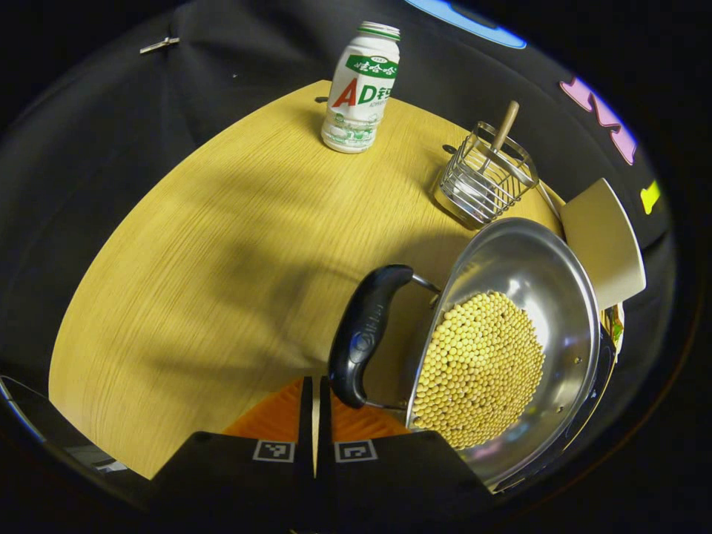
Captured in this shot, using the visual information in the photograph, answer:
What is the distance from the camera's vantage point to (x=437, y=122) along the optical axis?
1.175 ft

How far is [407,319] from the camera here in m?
0.179

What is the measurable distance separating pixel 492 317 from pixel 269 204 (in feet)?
0.790

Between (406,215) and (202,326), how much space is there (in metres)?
0.205

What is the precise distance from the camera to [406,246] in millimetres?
205

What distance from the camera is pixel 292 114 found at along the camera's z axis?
0.264 m

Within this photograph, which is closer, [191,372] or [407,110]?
[191,372]

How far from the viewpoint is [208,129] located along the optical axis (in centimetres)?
42.4

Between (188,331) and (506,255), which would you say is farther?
(506,255)

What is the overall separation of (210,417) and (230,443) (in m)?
0.092

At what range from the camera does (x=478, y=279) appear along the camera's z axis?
206 mm

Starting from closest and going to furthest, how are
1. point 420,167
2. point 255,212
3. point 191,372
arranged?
point 191,372, point 255,212, point 420,167

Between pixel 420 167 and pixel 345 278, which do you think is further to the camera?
pixel 420 167

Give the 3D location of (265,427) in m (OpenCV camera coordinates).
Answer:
(-0.034, 0.077, 0.073)

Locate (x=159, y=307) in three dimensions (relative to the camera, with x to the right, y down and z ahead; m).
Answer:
(-0.143, 0.034, 0.128)

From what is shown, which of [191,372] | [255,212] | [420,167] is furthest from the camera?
[420,167]

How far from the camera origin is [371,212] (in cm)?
21.2

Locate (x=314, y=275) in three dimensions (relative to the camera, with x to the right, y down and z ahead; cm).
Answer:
(-3.1, 0.7, 17.3)

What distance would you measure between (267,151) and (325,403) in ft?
0.865

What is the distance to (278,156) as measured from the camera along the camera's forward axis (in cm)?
21.8

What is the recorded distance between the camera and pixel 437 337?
178mm

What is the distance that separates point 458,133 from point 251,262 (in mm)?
446

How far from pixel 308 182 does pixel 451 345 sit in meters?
0.209
